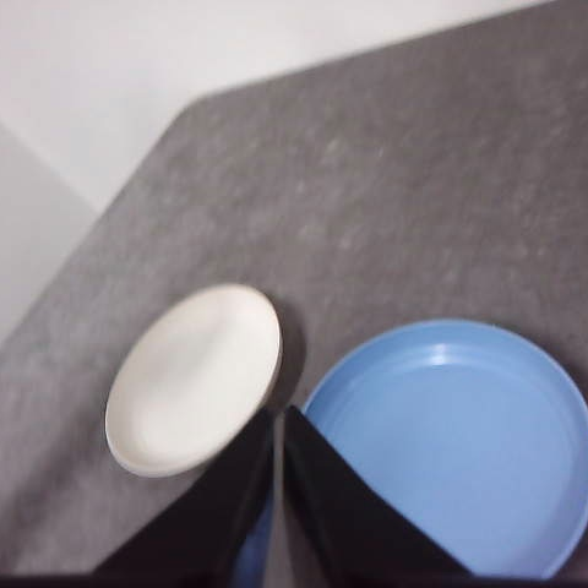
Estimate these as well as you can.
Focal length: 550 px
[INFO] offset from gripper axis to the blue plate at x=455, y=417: right: 4.8 inches, down: 5.6 inches
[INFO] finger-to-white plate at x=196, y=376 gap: 16.9 inches
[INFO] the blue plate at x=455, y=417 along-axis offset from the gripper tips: 8.5 inches
